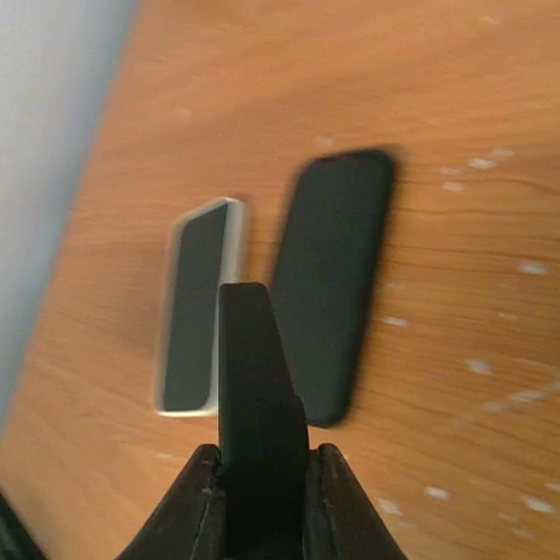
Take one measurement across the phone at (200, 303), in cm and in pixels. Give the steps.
Actual span ≈ 14.9 cm
Edge pixels: (189, 414), (212, 201)
Span in pixels = √((212 − 189)² + (414 − 201)²) = 214 px
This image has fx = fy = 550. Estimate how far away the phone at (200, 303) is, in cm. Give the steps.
Depth = focal length × actual span / span in pixels = 550 × 14.9 / 214 = 38.3 cm
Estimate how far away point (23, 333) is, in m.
0.725
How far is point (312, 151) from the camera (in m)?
0.348
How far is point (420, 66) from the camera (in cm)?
29.8
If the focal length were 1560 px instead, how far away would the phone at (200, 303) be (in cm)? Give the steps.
Depth = focal length × actual span / span in pixels = 1560 × 14.9 / 214 = 108.6 cm
